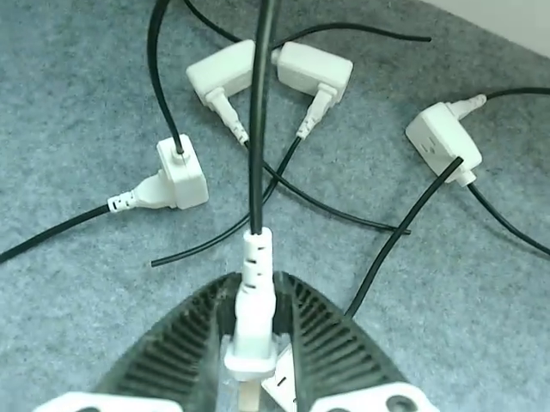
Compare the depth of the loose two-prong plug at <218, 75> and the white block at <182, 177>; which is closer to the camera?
The white block is in front.
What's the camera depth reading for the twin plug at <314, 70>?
Somewhere near 10.4 in.
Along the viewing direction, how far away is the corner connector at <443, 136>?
Roughly 10.1 in from the viewpoint.
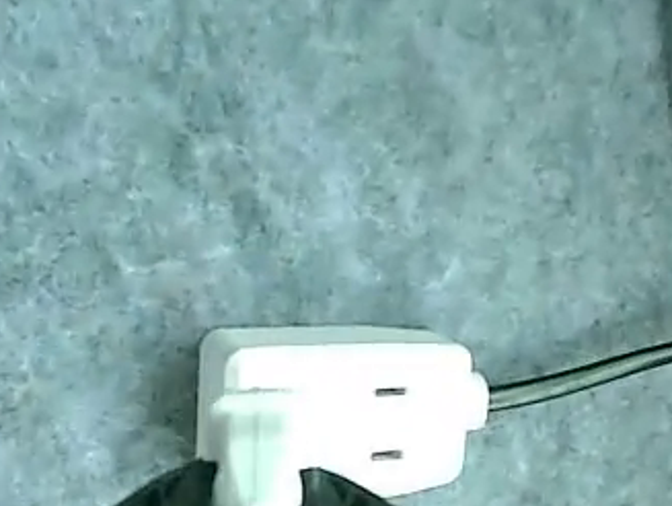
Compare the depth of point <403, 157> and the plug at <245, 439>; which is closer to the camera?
The plug at <245, 439> is in front.
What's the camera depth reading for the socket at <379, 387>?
Somewhere near 6.6 in.
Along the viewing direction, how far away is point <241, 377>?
Roughly 6.0 in from the viewpoint.
